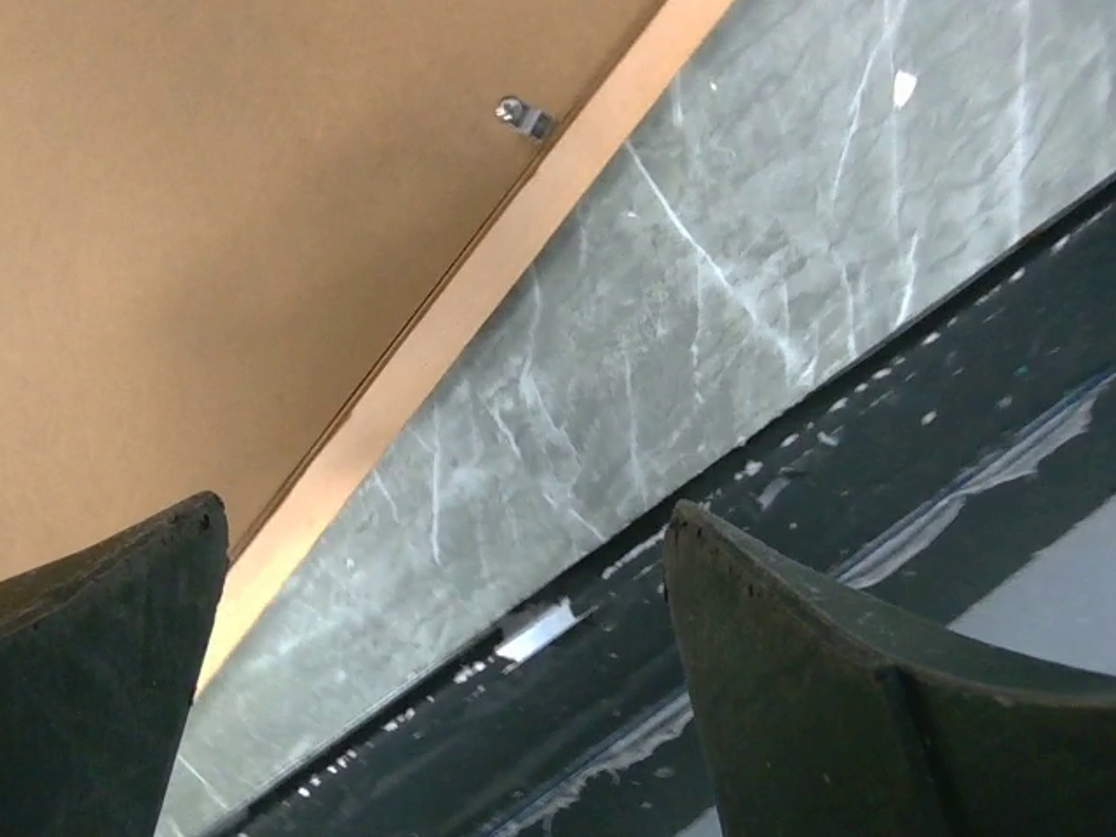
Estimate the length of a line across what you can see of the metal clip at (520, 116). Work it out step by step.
Physical size ≈ 1.5 cm
Opposite edges: (497, 104), (548, 130)
Size in pixels = √((548 − 497)² + (130 − 104)²) = 57 px
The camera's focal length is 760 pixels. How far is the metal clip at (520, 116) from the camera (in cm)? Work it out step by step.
Distance from the camera = focal length × physical size / size in pixels = 760 × 1.5 / 57 = 20.0 cm
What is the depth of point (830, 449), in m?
0.27
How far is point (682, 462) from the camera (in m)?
0.26
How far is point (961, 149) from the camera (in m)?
0.25
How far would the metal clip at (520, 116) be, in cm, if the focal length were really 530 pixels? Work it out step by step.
Distance from the camera = focal length × physical size / size in pixels = 530 × 1.5 / 57 = 13.9 cm
